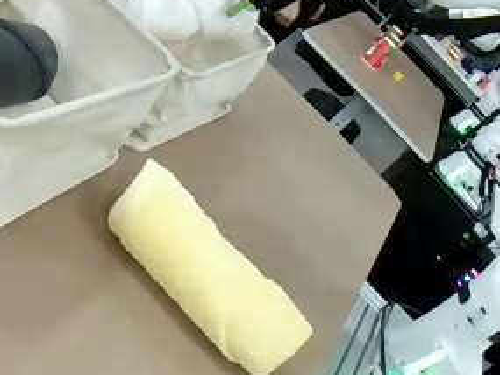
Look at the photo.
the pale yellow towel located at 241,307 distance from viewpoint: 56.2 centimeters
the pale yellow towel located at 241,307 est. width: 7.0 centimeters
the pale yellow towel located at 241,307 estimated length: 20.7 centimeters
